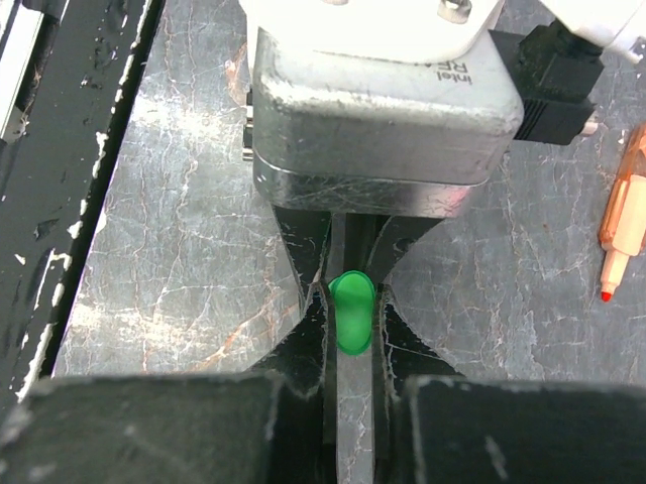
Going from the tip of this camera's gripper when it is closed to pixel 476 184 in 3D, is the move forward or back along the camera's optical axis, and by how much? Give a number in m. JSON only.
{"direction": "back", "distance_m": 0.077}

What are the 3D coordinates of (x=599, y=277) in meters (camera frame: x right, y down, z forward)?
(0.167, 0.022, 0.248)

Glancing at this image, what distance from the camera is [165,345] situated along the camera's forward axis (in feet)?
0.764

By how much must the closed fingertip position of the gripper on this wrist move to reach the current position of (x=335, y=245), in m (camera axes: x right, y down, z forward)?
(-0.005, -0.016, 0.065)

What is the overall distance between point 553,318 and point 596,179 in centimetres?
8.9

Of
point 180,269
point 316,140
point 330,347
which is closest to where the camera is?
point 316,140

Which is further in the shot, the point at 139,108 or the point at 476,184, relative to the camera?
the point at 139,108

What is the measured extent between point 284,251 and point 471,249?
107 mm

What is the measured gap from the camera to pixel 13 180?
0.772 ft

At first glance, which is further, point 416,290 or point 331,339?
point 416,290

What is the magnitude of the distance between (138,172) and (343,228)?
115 mm

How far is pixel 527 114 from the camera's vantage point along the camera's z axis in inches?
2.73

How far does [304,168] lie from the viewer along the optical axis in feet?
0.223

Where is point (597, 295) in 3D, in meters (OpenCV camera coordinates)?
(0.165, 0.032, 0.247)

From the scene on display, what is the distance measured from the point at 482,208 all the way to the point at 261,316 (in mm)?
139

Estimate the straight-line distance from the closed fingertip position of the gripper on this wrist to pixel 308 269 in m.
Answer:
0.026

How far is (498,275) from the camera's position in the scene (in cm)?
24.5

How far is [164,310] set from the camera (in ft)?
0.769

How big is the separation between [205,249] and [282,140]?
0.183 metres

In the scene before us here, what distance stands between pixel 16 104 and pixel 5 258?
3.12 inches

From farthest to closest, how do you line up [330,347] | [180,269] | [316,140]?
1. [180,269]
2. [330,347]
3. [316,140]

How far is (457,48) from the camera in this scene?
0.063 m

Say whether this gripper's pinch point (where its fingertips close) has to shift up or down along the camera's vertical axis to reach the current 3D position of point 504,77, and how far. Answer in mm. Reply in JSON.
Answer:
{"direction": "up", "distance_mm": 42}

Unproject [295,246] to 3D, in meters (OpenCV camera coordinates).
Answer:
(-0.009, 0.002, 0.156)

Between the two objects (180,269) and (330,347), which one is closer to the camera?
(330,347)

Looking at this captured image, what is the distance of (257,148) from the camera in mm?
69

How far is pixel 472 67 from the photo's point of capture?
0.064m
